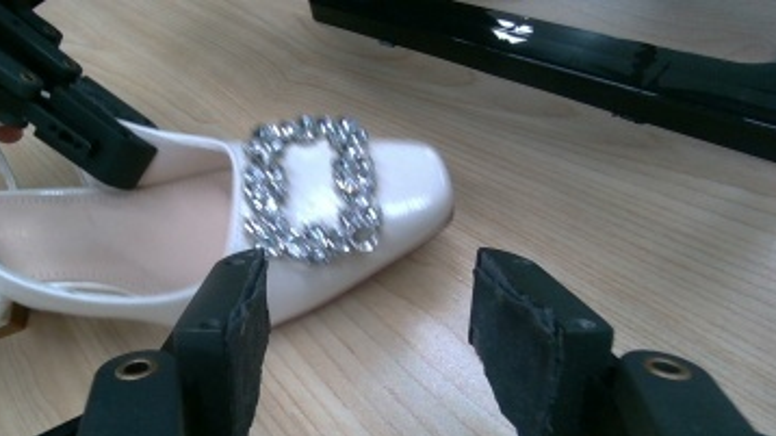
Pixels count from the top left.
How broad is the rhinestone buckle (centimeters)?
4.2
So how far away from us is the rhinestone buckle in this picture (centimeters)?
14.6
